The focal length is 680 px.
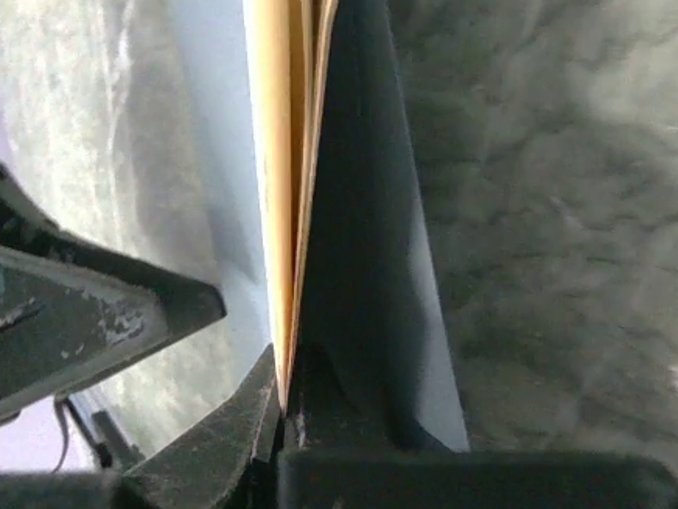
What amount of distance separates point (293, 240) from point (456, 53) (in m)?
0.042

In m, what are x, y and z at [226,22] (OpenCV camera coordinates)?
(-0.030, -0.061, 0.178)

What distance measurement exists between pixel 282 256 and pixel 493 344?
0.045 m

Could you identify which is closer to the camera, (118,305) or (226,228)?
(118,305)

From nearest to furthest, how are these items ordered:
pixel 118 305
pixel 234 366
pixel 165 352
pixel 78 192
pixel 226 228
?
pixel 118 305 → pixel 226 228 → pixel 234 366 → pixel 165 352 → pixel 78 192

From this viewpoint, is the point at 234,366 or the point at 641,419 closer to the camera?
the point at 641,419

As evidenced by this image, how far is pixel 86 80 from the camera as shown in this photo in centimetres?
31.7

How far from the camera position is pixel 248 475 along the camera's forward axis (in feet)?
0.252

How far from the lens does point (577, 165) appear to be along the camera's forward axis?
0.328 feet

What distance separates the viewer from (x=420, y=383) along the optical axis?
0.447 feet

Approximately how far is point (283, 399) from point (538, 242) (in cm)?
4.8

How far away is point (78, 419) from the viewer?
22.07 inches

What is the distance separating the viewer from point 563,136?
101 mm

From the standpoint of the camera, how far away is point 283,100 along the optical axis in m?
0.097

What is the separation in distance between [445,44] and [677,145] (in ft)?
0.146

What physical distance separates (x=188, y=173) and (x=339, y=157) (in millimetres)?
116

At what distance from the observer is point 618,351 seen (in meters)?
0.102

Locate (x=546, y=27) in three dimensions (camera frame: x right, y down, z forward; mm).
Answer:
(30, -33, 99)

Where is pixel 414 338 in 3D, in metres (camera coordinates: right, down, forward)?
(0.015, 0.017, 0.135)

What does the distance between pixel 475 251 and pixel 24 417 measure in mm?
697

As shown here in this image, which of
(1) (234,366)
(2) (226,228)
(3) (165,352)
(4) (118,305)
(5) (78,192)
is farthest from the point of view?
(5) (78,192)

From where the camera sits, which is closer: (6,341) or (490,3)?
(490,3)

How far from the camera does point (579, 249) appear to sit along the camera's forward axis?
10.3cm
